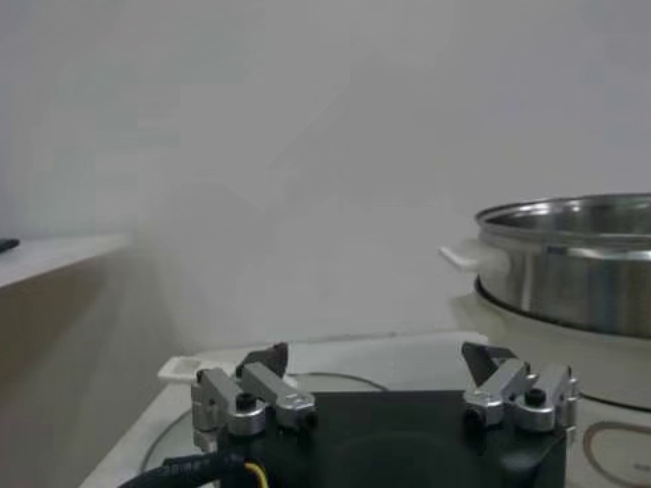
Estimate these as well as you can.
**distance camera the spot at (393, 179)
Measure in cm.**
About 68 centimeters

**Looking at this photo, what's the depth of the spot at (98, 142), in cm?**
About 70 centimeters

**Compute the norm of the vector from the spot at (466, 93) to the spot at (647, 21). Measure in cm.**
About 28 centimeters

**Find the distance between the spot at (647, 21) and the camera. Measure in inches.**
About 24 inches

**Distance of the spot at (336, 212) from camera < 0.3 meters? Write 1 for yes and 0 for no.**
0

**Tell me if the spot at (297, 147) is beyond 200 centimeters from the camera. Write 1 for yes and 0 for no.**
0

